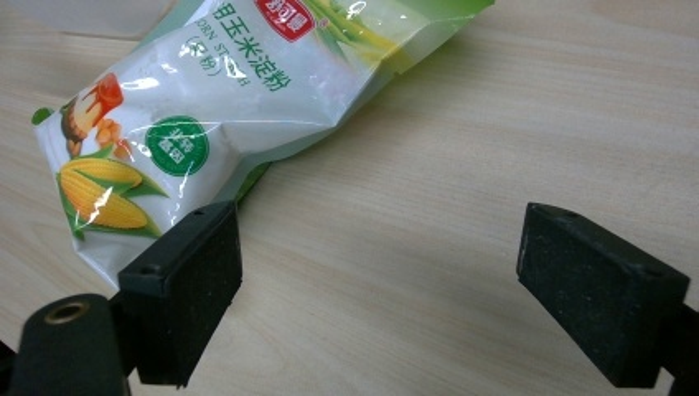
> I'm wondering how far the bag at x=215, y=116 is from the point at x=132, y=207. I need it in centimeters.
around 5cm
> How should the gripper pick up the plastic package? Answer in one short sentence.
Grip it gently but securely around its body so the plastic doesn't tear and spill the contents.
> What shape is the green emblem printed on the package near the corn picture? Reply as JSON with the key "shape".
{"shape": "circle"}
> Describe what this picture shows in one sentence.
A white and green bag of corn starch lies on a light wood-grain table, with the two black jaws of a gripper in the foreground.
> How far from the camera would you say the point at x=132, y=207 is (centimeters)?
around 15cm
